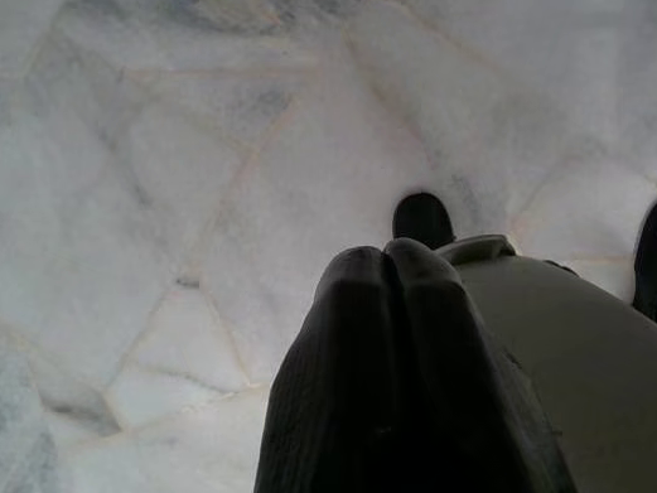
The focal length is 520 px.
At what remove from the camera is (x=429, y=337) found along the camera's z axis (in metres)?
0.065

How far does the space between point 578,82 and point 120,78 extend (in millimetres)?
570

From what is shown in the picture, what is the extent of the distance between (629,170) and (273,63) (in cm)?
45.0

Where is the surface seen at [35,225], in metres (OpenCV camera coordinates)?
(-0.398, -0.030, 0.718)

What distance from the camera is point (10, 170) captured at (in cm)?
71.4

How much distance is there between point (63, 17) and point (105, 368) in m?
0.472

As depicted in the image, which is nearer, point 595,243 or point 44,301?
point 595,243

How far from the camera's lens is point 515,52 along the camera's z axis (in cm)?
59.9

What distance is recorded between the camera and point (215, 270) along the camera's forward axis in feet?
2.245

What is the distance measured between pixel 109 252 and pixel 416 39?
19.08 inches

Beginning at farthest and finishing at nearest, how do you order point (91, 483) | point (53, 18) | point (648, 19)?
point (91, 483)
point (53, 18)
point (648, 19)

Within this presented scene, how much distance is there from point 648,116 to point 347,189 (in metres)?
0.365

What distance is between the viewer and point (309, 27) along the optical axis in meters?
0.627

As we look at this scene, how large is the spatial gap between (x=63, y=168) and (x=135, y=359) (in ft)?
0.904

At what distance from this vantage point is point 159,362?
713 millimetres

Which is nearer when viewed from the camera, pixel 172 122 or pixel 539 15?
pixel 539 15

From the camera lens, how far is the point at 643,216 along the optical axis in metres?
0.602

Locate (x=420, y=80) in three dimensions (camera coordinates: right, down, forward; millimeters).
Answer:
(112, -202, 617)

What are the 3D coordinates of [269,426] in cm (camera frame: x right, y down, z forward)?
(-0.7, 2.2, 6.5)

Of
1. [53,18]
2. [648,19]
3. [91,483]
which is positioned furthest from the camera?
[91,483]

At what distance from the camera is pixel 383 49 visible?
619 millimetres

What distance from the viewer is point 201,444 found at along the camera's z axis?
2.362 ft

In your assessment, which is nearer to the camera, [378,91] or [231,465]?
[378,91]
